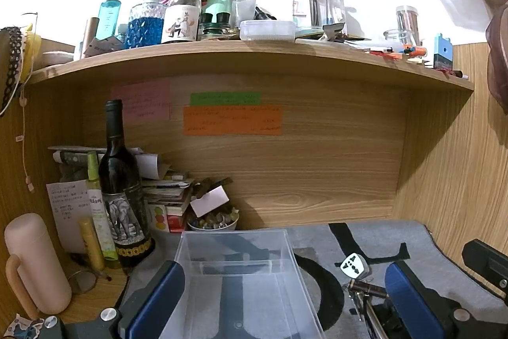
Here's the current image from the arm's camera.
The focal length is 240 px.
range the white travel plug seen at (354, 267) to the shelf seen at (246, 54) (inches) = 13.8
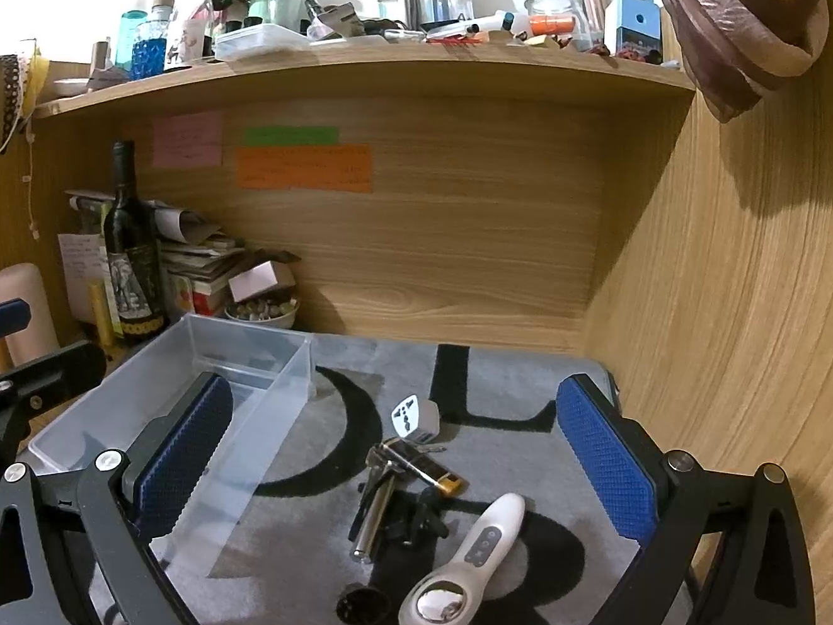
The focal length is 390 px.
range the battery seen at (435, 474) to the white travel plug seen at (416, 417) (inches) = 2.3
